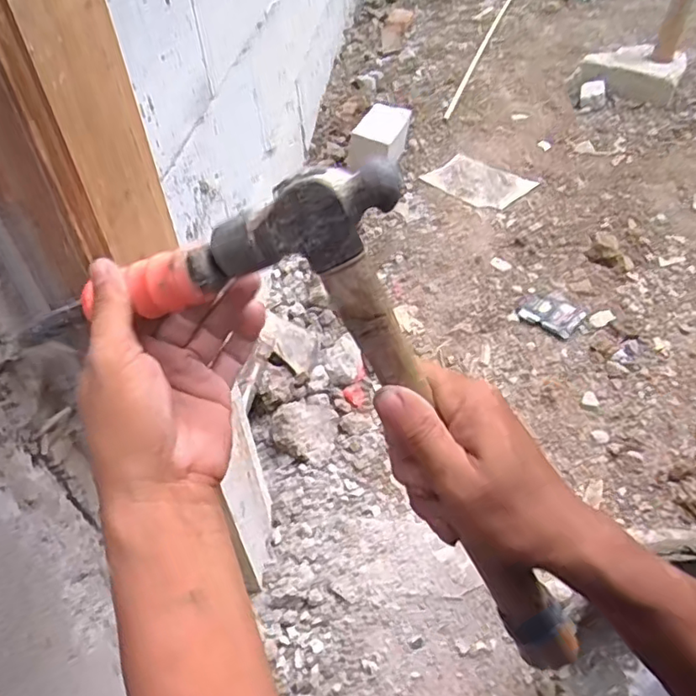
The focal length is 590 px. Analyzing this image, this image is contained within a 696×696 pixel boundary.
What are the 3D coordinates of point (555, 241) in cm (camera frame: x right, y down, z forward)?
(45.2, -23.2, 127.6)

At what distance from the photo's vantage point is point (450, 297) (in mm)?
1165

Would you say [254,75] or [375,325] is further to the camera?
[254,75]

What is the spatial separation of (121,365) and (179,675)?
0.145m

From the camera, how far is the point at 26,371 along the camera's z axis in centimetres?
42.4

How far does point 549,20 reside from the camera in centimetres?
220.9

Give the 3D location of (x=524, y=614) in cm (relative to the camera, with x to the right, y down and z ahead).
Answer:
(10.9, 16.5, 36.3)

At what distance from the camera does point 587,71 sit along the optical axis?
1.730 metres

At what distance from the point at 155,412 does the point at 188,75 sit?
22.98 inches

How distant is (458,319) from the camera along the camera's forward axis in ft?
3.707

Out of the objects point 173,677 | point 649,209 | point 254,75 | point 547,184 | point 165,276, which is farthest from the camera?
point 547,184

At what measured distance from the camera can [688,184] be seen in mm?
1369

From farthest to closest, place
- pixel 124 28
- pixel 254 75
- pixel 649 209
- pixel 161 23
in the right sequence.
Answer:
pixel 649 209
pixel 254 75
pixel 161 23
pixel 124 28

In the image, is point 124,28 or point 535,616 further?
point 124,28

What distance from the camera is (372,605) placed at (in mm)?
757

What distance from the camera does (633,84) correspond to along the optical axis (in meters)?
1.651

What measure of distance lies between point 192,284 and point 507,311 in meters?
0.935

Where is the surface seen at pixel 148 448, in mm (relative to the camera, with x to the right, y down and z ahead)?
(-96, 48, 282)

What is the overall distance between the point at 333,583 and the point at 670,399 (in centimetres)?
63.2

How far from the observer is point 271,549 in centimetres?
81.0

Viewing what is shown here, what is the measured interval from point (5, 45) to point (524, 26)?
2314 mm

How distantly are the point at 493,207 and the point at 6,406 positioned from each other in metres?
1.202
